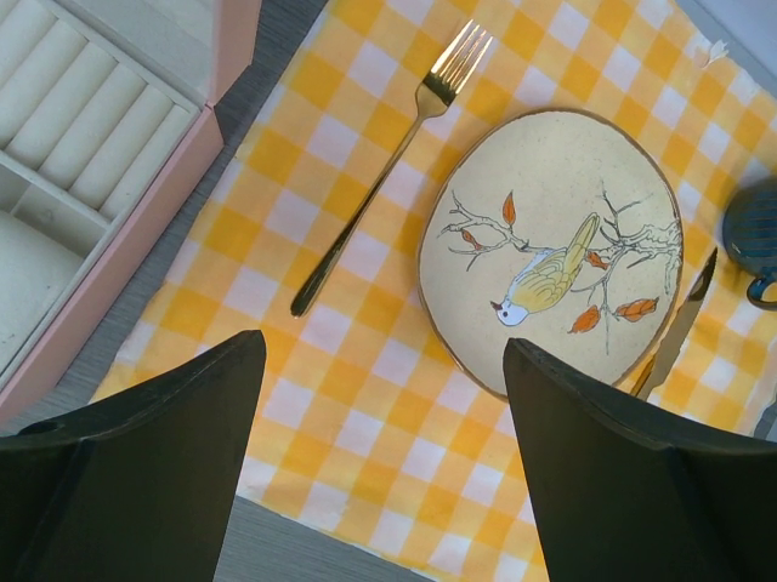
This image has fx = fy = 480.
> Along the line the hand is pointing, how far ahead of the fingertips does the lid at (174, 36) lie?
about 12.3 cm
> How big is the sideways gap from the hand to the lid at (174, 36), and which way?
8.7 cm left
